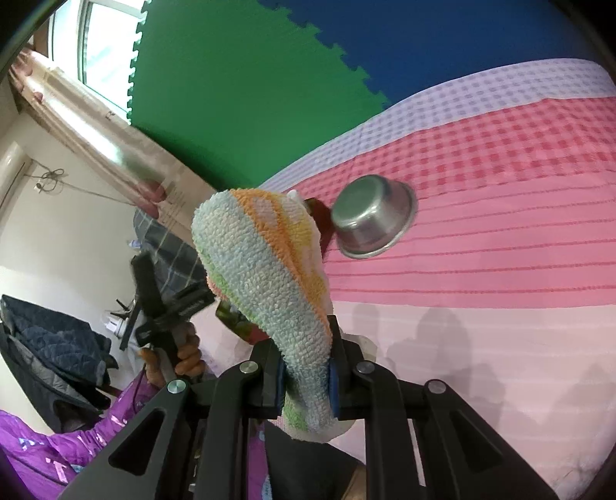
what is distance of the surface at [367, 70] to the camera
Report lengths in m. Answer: That's 0.37 m.
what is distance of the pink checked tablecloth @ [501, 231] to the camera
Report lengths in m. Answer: That's 0.17 m.
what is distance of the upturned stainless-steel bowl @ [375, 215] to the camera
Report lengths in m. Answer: That's 0.27 m.
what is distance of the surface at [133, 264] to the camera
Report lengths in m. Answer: That's 0.24 m.
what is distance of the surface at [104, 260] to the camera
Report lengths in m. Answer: That's 1.14 m.
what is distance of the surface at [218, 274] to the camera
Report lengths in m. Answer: That's 0.08 m.
